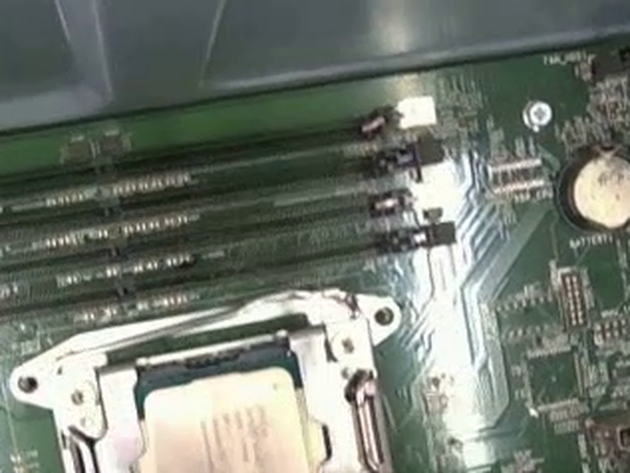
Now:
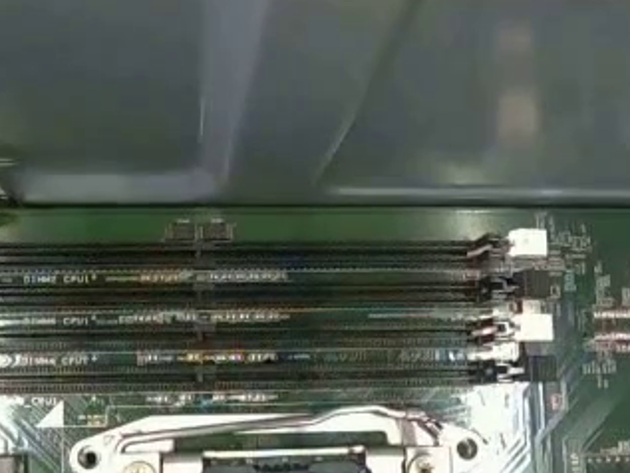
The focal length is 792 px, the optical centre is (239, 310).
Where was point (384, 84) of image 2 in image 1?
out of view
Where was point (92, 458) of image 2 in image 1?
[31, 383]
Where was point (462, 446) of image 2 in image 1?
[379, 314]
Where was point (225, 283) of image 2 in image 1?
[130, 195]
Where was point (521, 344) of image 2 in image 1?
[421, 212]
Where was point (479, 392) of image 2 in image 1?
[389, 261]
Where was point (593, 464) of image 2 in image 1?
[502, 311]
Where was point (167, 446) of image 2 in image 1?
[101, 360]
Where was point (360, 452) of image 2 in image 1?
[284, 336]
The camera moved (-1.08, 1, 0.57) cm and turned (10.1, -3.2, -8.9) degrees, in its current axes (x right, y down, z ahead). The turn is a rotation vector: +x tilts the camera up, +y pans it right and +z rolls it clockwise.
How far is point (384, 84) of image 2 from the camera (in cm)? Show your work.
Match in image 1: out of view, so can't triangulate
Depth ≈ 13.6 cm
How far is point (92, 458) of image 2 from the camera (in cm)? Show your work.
Match in image 1: (31, 383)
Lens distortion: small
Without the rotation = (31, 383) rotated by (-10.1, 3.2, 8.9) degrees = (53, 494)
Parallax in x = 53 − 92 = -39 px
Pixels from centre = 53 − 239 = -186 px
Depth = (focal length × move right − pixels from centre × move ahead) ÷ parallax = (792 × (-1.08) − (-186) × 0.57) ÷ (-39) = (-855.36 − (-106.02)) ÷ (-39) = -749.34 ÷ (-39) = 19.2 cm
